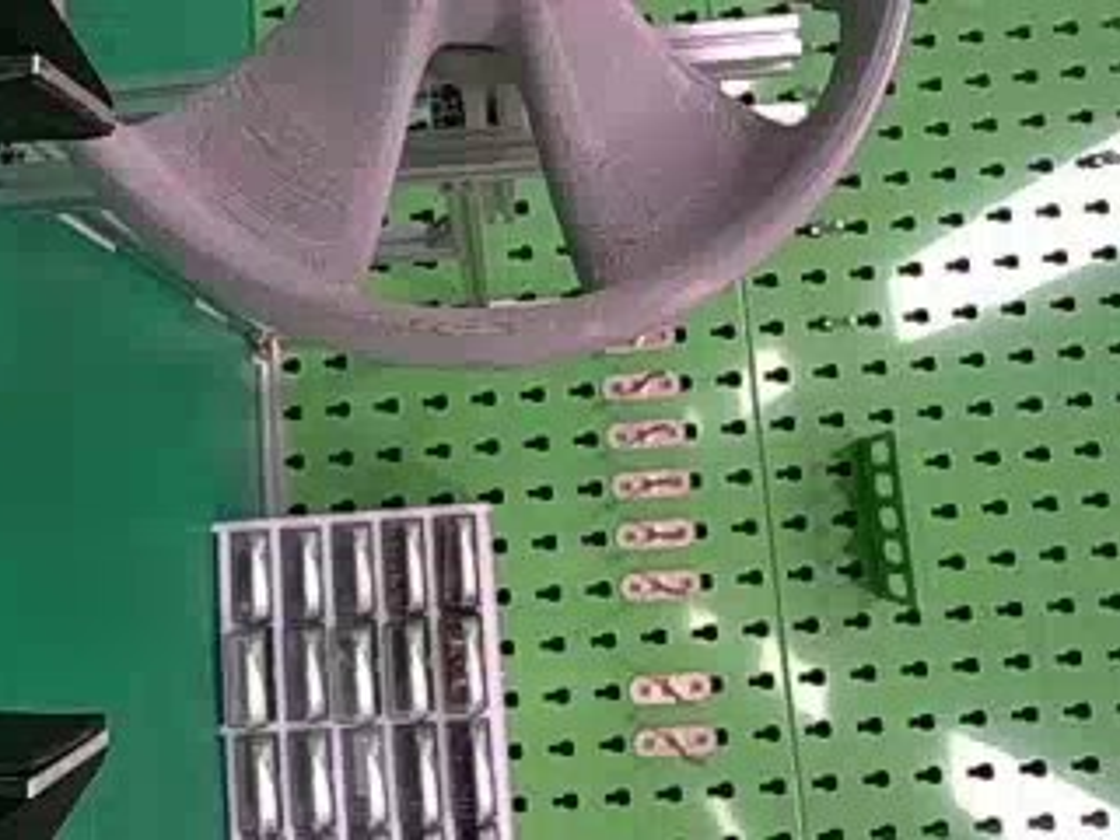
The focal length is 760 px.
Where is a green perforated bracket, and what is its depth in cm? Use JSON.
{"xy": [883, 547], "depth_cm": 71.3}
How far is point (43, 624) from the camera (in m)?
0.39
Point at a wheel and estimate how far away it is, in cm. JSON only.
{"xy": [246, 180], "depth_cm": 23.7}
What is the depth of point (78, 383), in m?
0.45
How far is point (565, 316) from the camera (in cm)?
22.2
